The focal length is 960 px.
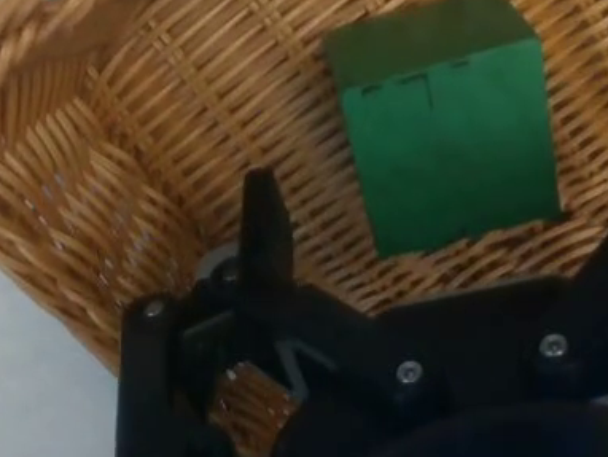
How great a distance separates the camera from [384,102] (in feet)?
0.776

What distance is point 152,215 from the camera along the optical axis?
0.299 metres

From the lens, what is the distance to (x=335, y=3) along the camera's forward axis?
11.00 inches

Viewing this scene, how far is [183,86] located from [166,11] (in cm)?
2.2

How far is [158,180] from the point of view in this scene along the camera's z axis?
0.990 ft

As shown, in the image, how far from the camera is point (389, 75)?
0.236m

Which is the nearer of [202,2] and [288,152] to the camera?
[202,2]

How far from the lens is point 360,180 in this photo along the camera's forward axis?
0.246 metres

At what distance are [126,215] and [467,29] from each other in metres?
0.113

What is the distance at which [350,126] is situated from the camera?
9.40 inches

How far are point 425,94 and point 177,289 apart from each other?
10.6 centimetres

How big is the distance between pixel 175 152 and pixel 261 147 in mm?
26

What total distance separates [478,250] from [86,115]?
131 mm

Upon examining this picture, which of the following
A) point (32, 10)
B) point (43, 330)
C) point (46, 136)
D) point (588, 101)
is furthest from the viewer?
point (43, 330)

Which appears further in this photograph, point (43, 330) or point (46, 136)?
point (43, 330)

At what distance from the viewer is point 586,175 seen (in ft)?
1.014

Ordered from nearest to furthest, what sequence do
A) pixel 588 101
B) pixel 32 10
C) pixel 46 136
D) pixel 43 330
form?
pixel 32 10 < pixel 46 136 < pixel 588 101 < pixel 43 330

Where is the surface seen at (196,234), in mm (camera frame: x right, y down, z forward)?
(-34, 2, 310)

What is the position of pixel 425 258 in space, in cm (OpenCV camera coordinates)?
(4.0, 1.0, 31.9)

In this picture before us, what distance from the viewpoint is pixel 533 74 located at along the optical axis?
0.772ft

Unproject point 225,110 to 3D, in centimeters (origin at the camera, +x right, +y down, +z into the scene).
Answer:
(-2.4, -3.5, 29.2)

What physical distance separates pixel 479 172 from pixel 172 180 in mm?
102

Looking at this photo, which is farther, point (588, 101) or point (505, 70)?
point (588, 101)
